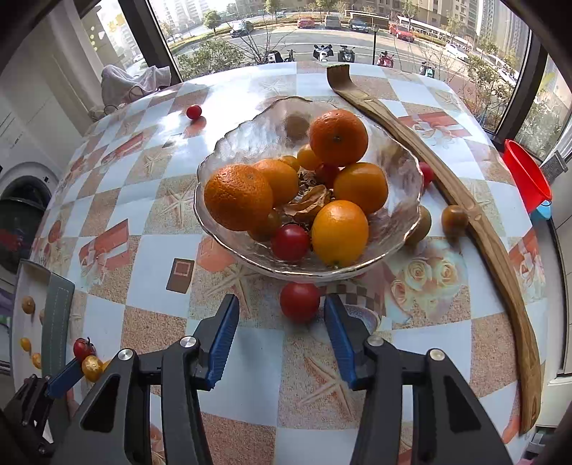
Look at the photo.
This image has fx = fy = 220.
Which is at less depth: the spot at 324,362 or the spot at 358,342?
The spot at 358,342 is nearer.
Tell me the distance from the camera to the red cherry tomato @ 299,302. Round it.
About 11 centimetres from the camera.
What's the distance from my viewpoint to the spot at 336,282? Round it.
Its depth is about 13 centimetres.
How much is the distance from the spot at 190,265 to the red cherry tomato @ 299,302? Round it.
They're about 9 centimetres apart.
